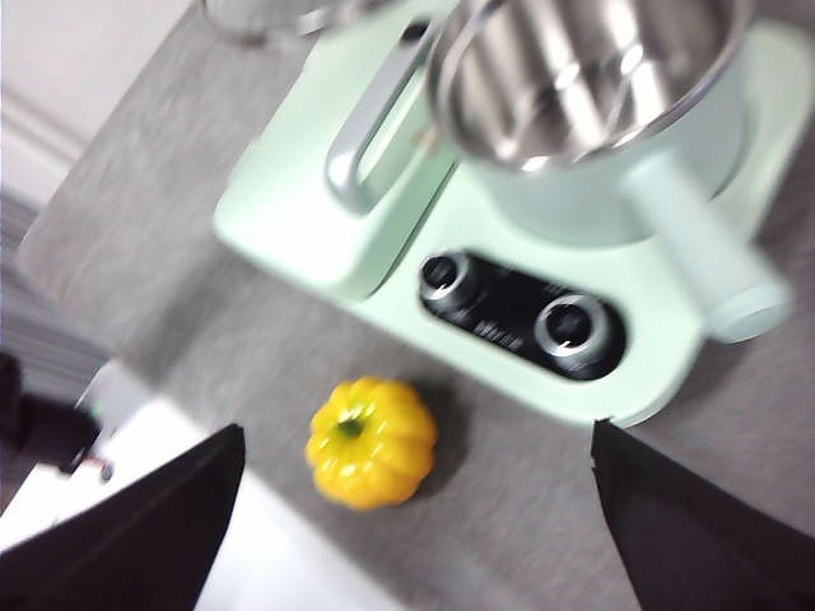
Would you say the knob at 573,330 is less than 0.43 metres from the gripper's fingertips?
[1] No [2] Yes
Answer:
[2] Yes
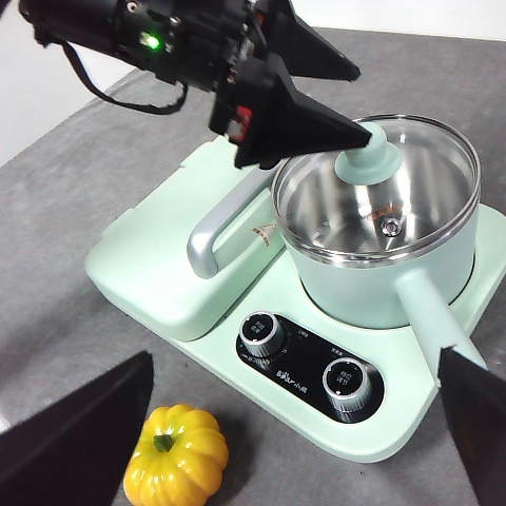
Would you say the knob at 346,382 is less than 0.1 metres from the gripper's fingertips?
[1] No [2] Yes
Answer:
[1] No
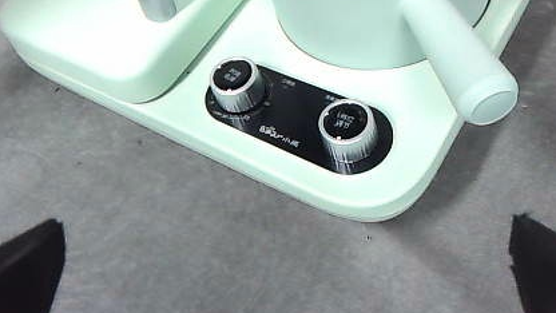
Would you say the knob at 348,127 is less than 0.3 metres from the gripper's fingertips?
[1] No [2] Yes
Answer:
[2] Yes
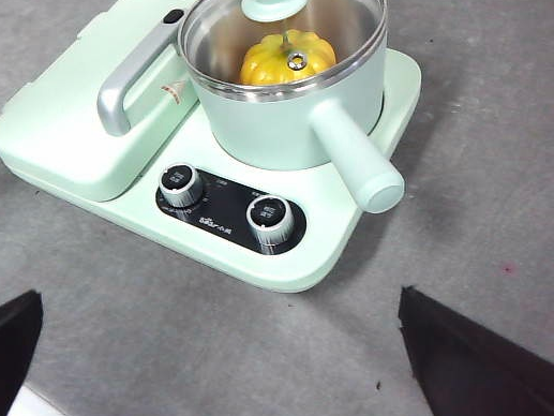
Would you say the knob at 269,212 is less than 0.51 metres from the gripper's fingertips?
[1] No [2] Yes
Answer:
[2] Yes
